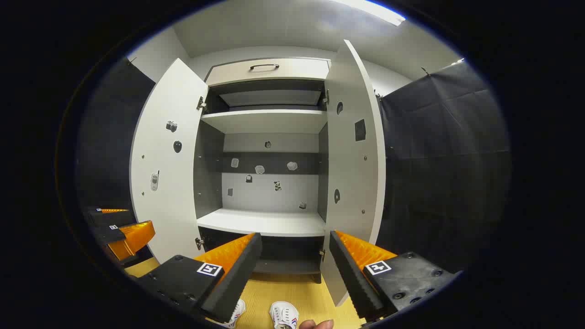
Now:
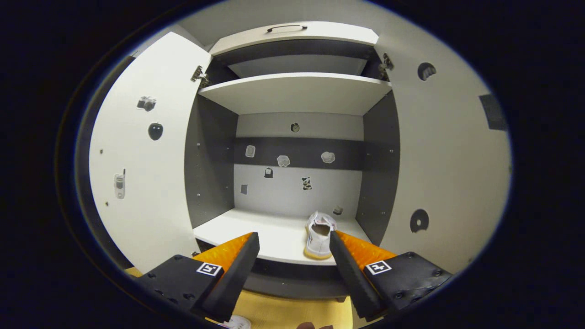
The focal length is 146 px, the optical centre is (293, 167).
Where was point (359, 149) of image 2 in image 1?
[315, 159]
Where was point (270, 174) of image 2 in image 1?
[250, 180]
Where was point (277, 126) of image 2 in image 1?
[254, 143]
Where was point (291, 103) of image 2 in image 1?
[265, 128]
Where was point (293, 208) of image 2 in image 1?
[268, 205]
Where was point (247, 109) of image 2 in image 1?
[232, 130]
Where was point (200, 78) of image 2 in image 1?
[202, 107]
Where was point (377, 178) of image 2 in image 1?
[325, 178]
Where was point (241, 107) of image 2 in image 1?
[227, 128]
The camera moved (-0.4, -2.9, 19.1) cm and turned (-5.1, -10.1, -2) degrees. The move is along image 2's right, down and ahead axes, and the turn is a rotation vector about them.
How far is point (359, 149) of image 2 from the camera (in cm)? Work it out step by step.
Same point in image 1: (315, 159)
Lens distortion: too large to triangulate
Estimated depth ≈ 49.4 cm
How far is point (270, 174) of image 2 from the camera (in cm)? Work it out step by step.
Same point in image 1: (250, 180)
Lens distortion: small
Corrected for the turn = (250, 180) rotated by (5.1, 10.1, 2) degrees = (277, 166)
Parallax in y = 166 - 174 = -8 px, too small to triangulate
Estimated depth ≈ 54.8 cm
